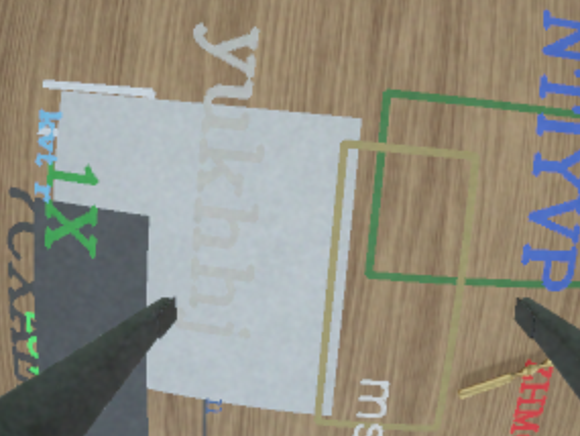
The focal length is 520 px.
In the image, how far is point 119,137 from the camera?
215 mm

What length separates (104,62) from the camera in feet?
0.693

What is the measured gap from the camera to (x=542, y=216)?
20.2 cm

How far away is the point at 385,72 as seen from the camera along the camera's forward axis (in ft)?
0.656

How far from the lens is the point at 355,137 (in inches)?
8.08

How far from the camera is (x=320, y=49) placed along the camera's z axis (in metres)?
0.201

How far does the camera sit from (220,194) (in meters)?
0.214
